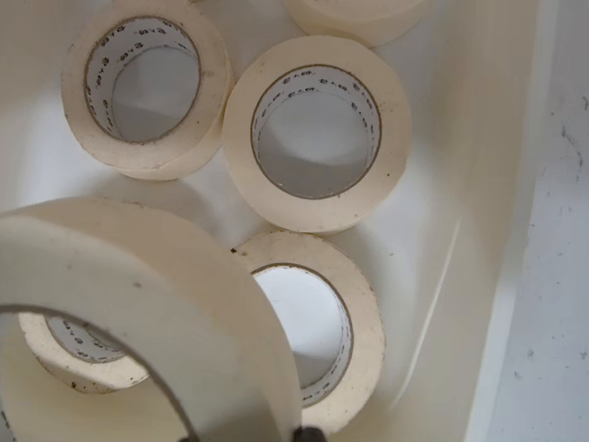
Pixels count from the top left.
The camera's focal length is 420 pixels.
Operator: Tell me if the cream art tape roll at x=317, y=82 would slide into a 20 centimetres opening without touching the sides.
Options: No | Yes
Robot: Yes
